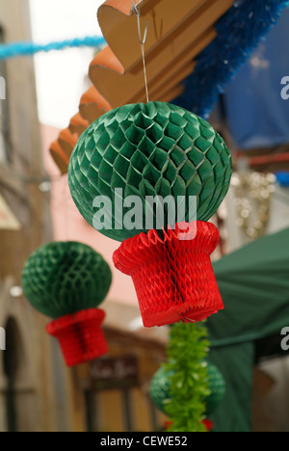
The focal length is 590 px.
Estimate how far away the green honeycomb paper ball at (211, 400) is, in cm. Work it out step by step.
Edge pixels: (149, 389), (225, 388)
True span ≈ 36.1 cm
Apparent span = √((225 − 149)² + (389 − 388)²) = 76 px
Distance = focal length × true span ÷ apparent span = 590 × 36.1 ÷ 76 = 280.2 cm
